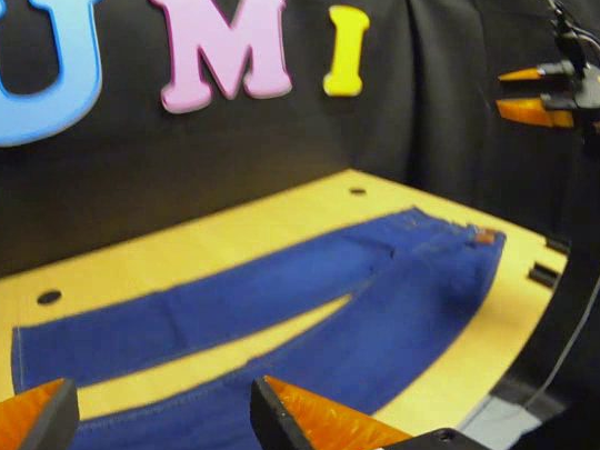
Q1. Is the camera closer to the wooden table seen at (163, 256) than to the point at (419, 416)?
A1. nope

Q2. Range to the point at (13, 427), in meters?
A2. 0.068m

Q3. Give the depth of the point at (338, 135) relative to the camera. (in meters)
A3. 0.908m

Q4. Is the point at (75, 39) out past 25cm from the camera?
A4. yep

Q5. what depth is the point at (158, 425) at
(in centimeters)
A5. 32.6cm

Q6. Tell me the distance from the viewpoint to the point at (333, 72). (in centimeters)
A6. 80.2cm

